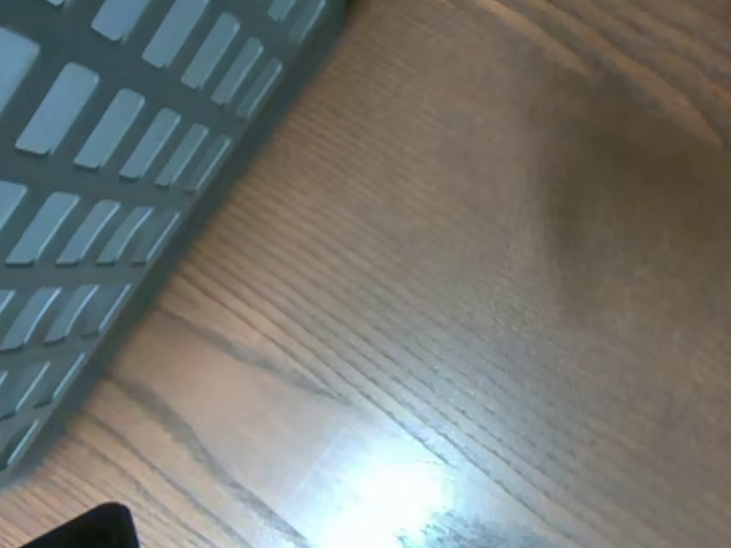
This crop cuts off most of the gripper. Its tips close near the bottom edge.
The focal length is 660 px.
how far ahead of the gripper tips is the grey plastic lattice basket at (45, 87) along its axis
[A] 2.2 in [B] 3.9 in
B
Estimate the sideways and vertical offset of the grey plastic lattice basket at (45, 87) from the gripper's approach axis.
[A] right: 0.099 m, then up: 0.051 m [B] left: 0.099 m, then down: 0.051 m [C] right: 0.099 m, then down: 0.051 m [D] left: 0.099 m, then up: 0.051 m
D
